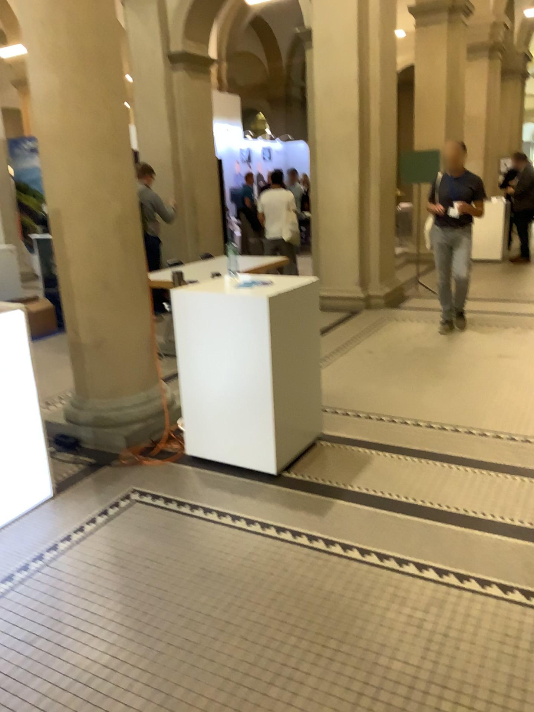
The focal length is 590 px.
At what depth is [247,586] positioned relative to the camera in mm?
2330

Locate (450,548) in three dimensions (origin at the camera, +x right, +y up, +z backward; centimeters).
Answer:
(77, -82, -250)

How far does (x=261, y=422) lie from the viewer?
10.2 ft

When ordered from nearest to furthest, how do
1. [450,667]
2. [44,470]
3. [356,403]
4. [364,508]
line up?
[450,667] → [364,508] → [44,470] → [356,403]

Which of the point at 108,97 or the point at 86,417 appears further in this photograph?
the point at 86,417

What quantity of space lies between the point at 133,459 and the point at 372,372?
84.1 inches

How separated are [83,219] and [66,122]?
53 cm

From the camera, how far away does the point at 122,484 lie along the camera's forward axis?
3.21 metres

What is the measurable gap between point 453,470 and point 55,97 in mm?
2959

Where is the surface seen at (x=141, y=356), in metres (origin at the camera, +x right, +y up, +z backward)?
(-0.81, -0.01, -3.81)

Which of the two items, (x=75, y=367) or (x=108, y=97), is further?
(x=75, y=367)

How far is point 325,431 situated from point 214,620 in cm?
176

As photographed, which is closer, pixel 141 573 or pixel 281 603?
pixel 281 603

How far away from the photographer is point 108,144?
3373mm

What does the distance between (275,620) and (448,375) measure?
295 cm

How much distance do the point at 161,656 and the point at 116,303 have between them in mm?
2160

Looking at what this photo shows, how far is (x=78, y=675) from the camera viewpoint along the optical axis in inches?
76.7

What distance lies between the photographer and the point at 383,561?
2434 mm

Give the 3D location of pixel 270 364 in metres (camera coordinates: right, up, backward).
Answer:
(0.01, -0.05, -3.01)

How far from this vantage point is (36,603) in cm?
230

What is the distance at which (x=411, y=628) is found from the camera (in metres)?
2.08

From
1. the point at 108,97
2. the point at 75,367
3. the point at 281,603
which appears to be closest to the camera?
the point at 281,603

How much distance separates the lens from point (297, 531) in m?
2.68
